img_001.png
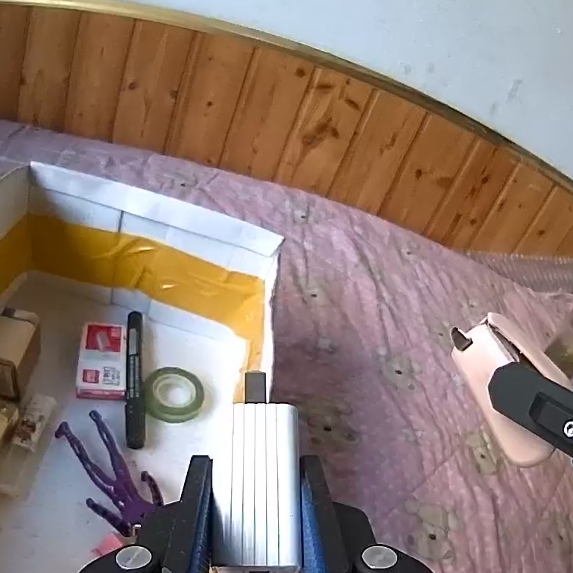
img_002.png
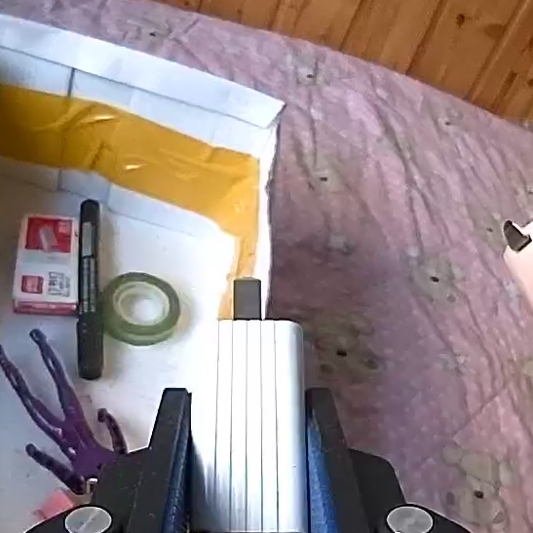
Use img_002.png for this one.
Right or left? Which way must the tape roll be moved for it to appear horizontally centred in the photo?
right

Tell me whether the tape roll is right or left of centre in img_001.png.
left

